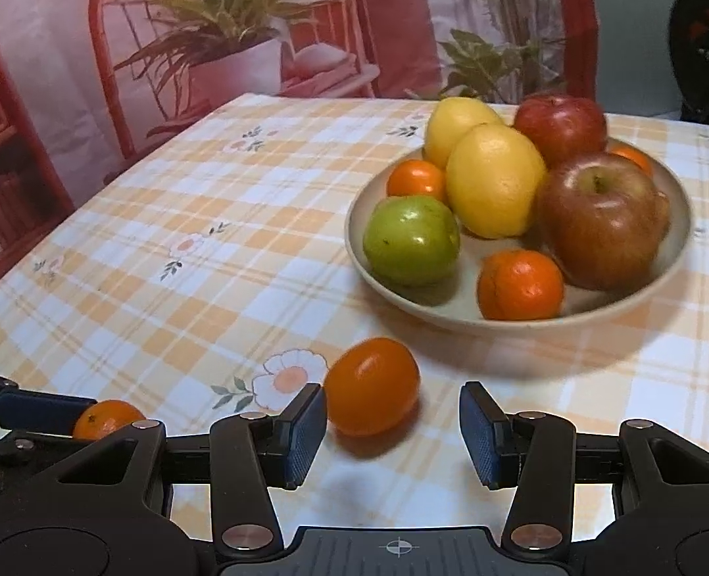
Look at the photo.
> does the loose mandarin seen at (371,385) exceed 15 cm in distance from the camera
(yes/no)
yes
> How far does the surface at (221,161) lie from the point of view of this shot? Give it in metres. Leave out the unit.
0.471
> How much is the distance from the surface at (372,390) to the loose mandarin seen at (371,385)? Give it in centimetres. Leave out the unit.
0.2
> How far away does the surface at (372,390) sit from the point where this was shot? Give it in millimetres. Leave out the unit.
185
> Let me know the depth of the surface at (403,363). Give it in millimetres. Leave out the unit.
191
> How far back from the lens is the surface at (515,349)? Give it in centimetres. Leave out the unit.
21.4
